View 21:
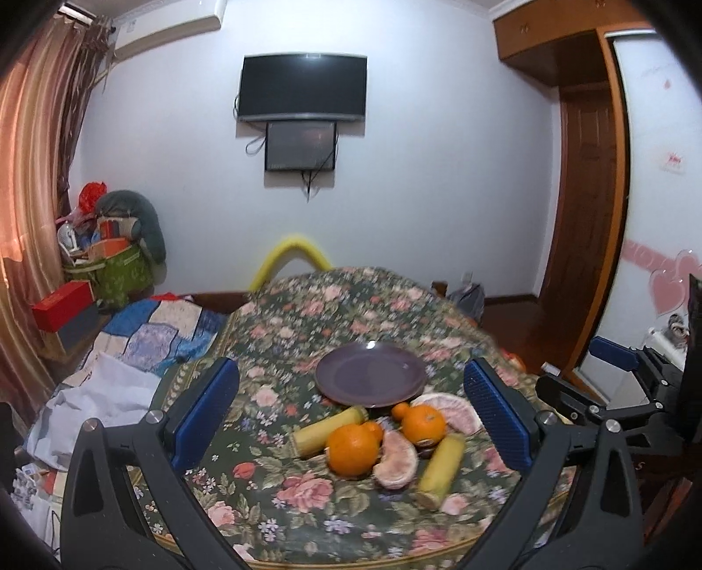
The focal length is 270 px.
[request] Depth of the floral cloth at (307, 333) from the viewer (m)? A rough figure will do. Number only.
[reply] 0.65
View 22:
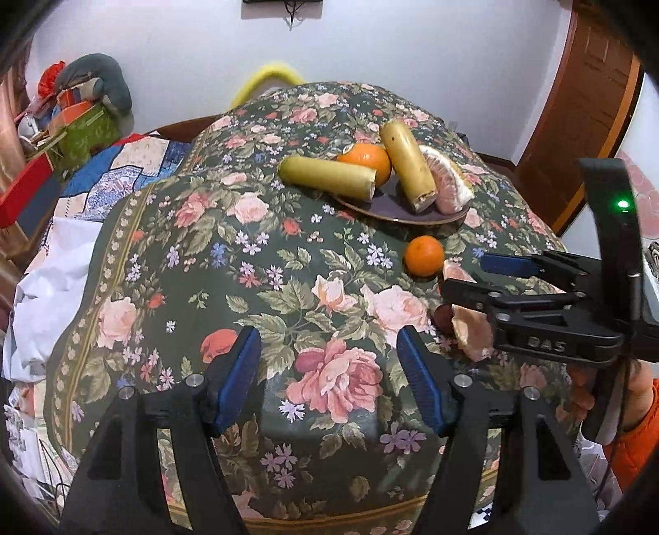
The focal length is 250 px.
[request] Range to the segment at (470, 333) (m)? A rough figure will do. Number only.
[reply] 0.15
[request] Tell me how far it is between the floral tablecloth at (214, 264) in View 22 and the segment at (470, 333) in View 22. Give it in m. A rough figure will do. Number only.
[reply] 0.20
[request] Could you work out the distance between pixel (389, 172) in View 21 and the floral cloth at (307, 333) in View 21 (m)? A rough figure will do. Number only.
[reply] 1.25
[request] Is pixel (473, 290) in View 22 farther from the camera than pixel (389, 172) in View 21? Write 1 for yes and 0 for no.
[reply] 0
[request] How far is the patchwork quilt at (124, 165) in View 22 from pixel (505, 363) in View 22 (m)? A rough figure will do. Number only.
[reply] 1.00
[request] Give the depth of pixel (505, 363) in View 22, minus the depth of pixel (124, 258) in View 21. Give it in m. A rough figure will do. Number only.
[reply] -0.96
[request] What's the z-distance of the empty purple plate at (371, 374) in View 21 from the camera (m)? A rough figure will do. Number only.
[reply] 0.47
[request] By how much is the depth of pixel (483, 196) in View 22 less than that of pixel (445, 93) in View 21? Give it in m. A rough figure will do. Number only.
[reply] 1.07
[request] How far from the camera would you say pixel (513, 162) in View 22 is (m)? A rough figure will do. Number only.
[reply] 1.79
